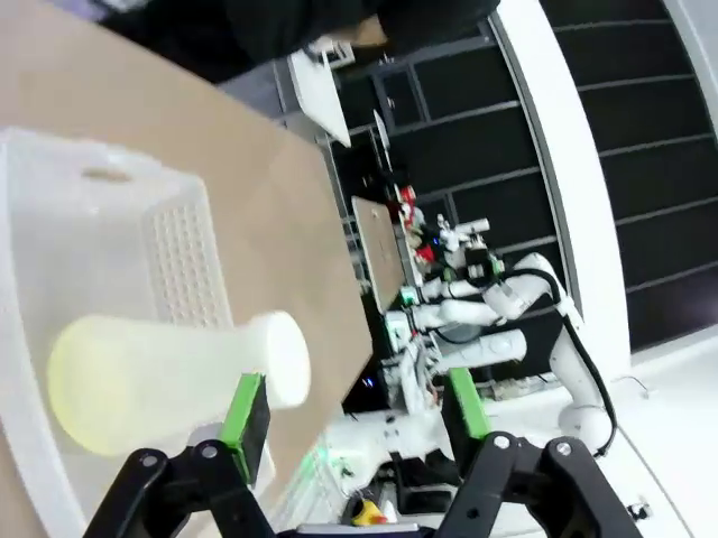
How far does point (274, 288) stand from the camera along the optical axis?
619 millimetres

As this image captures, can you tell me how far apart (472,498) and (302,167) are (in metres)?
0.892

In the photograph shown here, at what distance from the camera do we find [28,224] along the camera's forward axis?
0.734 ft

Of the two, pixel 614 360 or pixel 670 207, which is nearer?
pixel 670 207

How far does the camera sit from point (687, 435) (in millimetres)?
2744

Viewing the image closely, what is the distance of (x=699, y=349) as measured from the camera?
156.64 inches

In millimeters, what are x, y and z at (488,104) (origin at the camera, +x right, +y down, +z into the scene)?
(1541, -2028, 4309)

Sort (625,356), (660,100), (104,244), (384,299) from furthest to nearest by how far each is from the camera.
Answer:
1. (625,356)
2. (660,100)
3. (384,299)
4. (104,244)

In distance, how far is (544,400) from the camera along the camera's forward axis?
14.101 feet

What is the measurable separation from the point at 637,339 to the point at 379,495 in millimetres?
4674

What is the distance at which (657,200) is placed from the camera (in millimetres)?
3863

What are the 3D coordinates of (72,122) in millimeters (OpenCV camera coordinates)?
(-247, -134, 273)

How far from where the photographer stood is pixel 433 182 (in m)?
4.642

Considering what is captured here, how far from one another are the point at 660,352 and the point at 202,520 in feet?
18.570

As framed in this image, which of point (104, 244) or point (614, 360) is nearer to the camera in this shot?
point (104, 244)

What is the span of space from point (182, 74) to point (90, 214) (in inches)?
11.33

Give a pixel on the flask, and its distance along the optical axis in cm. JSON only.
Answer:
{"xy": [169, 376], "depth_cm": 24.3}

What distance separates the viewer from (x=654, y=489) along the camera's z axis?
2.358 meters
